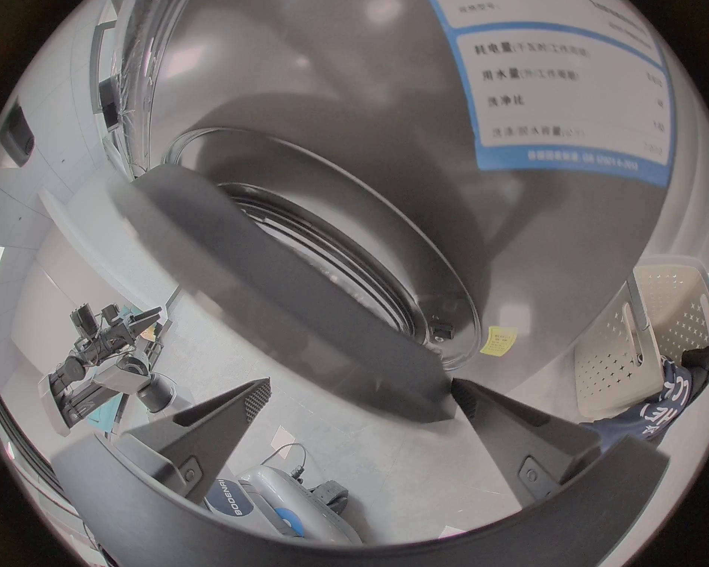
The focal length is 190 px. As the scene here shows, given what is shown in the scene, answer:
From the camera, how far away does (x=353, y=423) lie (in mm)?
538

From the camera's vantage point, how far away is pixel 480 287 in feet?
0.268

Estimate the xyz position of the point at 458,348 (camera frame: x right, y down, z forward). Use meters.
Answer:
(0.095, 0.060, 0.160)

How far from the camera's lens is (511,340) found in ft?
0.336

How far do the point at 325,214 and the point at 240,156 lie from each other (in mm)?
58

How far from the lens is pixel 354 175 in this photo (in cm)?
6.6

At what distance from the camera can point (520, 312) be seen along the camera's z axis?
0.262 feet

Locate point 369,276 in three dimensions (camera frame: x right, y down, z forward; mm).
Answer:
(10, -5, 136)

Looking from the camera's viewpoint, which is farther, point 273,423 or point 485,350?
point 273,423

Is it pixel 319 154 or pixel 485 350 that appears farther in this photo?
pixel 485 350

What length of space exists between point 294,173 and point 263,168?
22mm

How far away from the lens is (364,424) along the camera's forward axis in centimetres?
52.3

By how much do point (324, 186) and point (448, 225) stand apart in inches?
2.17

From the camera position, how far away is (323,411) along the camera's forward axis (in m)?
0.603

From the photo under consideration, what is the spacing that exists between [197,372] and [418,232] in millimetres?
1676

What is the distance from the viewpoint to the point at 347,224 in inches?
3.88

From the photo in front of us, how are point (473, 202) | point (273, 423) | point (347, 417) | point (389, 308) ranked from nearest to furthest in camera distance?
point (473, 202) < point (389, 308) < point (347, 417) < point (273, 423)

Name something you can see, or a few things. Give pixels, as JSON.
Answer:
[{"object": "cream perforated laundry basket", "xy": [630, 347]}, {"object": "navy garment", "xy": [653, 421]}]
